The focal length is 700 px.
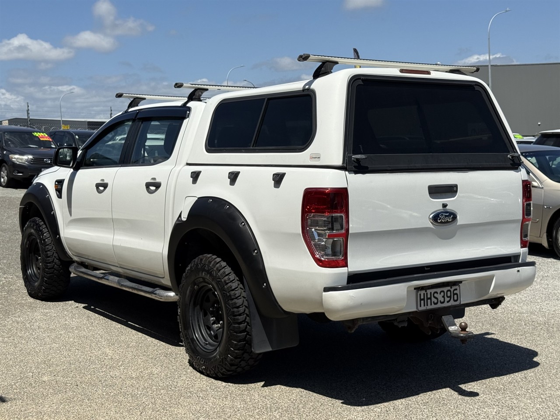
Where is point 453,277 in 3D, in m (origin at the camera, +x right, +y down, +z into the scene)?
(1.09, 0.43, 4.40)

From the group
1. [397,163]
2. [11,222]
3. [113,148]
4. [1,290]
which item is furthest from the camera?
[11,222]

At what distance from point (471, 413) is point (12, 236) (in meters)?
9.30

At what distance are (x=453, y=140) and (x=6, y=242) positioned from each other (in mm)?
8455

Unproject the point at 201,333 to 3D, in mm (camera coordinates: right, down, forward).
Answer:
(-564, 887, 5008)

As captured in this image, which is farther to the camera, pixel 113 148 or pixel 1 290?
pixel 1 290

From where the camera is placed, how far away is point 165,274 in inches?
213

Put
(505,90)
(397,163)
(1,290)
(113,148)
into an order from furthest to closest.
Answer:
(505,90) > (1,290) > (113,148) > (397,163)

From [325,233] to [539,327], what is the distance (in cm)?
314

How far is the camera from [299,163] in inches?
168

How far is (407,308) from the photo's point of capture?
4266 mm

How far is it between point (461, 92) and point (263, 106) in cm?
138

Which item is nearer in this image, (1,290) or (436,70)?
(436,70)

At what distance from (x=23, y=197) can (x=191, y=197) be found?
312 cm

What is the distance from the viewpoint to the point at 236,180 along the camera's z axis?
15.1ft

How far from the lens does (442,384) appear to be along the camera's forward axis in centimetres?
476

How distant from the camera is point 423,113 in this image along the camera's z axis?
4.63m

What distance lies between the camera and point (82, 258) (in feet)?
21.8

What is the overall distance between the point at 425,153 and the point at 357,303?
1.11 metres

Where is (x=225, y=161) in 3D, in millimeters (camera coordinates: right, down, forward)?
(-381, -338, 4879)

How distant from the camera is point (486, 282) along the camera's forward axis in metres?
4.56

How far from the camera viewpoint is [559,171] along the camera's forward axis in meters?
10.1

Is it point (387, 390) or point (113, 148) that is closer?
point (387, 390)
